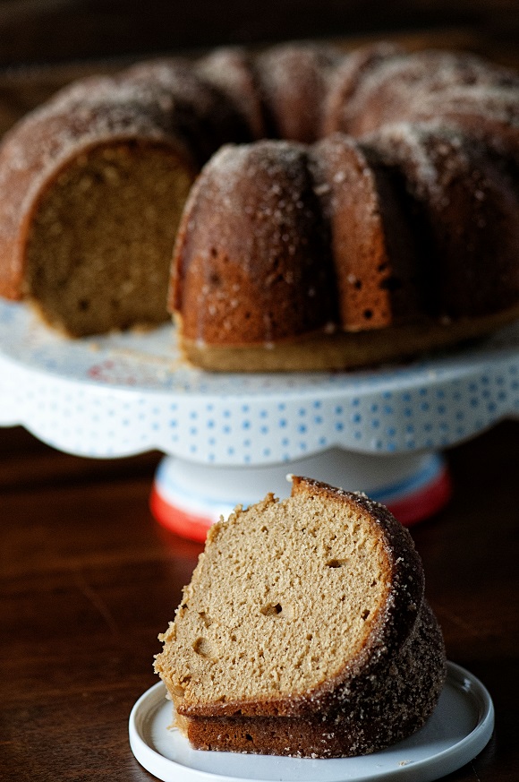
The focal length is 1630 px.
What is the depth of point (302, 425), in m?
0.68
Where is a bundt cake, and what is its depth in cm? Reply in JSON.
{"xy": [305, 631], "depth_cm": 51.9}
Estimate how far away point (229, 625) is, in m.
0.53
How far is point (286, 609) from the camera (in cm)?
52.9
